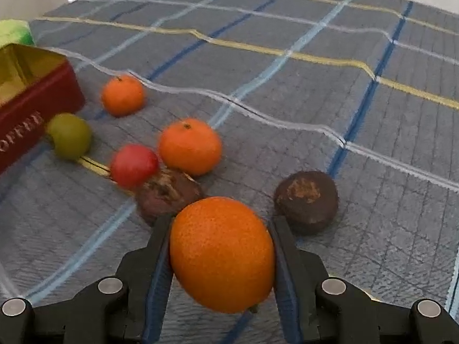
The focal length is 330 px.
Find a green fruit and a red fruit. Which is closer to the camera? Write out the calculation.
Green fruit: at (66, 130), depth ≈ 22.8 cm
Red fruit: at (134, 164), depth ≈ 19.9 cm
Comparison: 19.9 < 22.8
Closer to the camera: red fruit
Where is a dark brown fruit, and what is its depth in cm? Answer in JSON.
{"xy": [305, 197], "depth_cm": 17.1}
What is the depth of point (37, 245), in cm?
18.1
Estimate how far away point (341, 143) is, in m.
0.227
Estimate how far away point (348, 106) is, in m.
0.260
